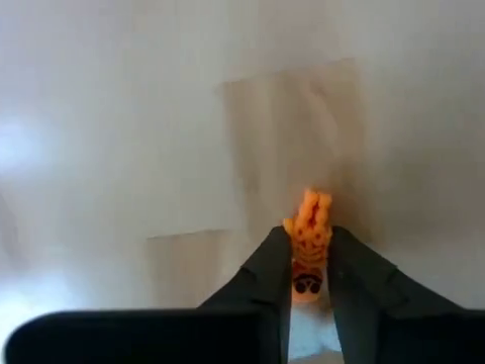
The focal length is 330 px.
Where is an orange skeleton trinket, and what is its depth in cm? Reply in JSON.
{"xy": [307, 228], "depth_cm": 10.1}
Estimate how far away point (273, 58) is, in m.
0.100
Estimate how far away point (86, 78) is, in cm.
11.1
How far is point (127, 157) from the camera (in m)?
0.114
